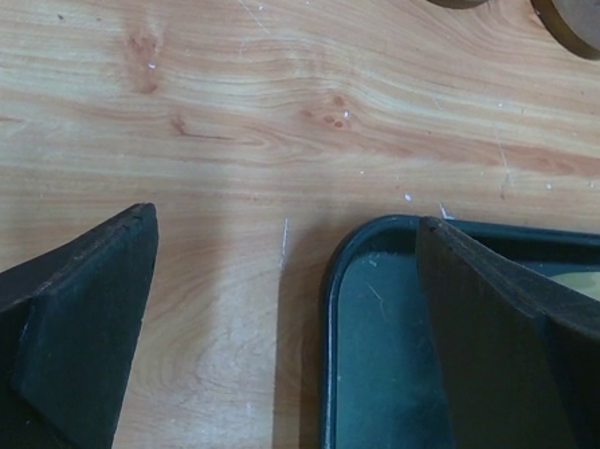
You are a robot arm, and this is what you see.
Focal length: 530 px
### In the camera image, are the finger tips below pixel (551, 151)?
Yes

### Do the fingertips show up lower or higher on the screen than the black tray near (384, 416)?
Higher

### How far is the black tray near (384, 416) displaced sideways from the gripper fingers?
Right by 44 mm

